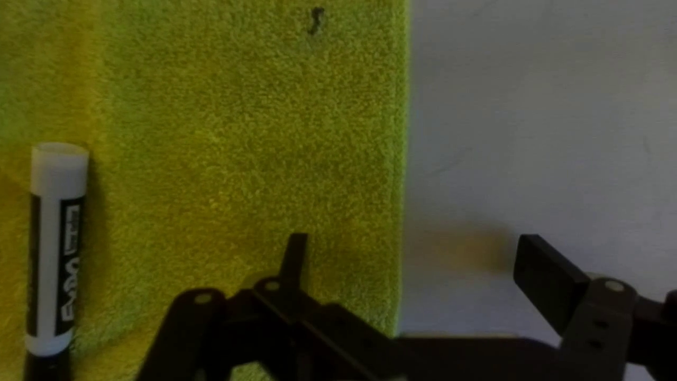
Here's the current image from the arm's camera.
Depth reading at the towel at pixel (238, 133)? Answer in centimeters. Answer in a sentence.

The scene depth at the towel at pixel (238, 133) is 16 centimeters.

How far from the camera would you say pixel (119, 299) is? Answer in centimeters. Answer in a sentence.

Along the camera's viewing axis, pixel (119, 299) is 18 centimeters out.

Give the depth of pixel (50, 151) relative to the camera. Answer in centimeters. Answer in a sentence.

Pixel (50, 151) lies at roughly 16 centimeters from the camera.

Tell me if pixel (245, 126) is nearer to the camera than 10 centimeters. Reply YES or NO.

NO

Find the depth of the marker at pixel (55, 248). Answer in centimeters. Answer in a sentence.

The image puts the marker at pixel (55, 248) at a depth of 16 centimeters.

